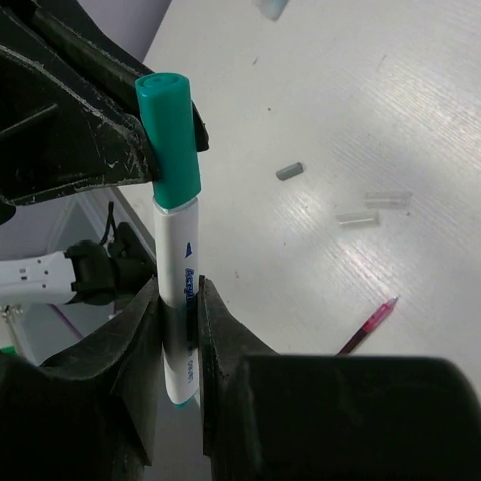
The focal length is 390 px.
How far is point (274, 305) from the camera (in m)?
0.492
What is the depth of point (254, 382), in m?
0.033
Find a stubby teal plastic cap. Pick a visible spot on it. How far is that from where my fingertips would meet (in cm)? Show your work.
Where the fingertips would meet: at (181, 287), depth ≈ 14.9 cm
Stubby teal plastic cap: at (163, 94), depth ≈ 8.6 cm
Ahead = object depth − fingertip depth = 8.6 − 14.9 = -6.3 cm
Right of the fingertips ≈ -0.2 cm
Down from the fingertips ≈ -5.0 cm
Distance = √(ahead² + right² + down²) = √((-6.3)² + (-0.2)² + (-5.0)²) = 8.0 cm
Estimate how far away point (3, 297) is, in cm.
47.6
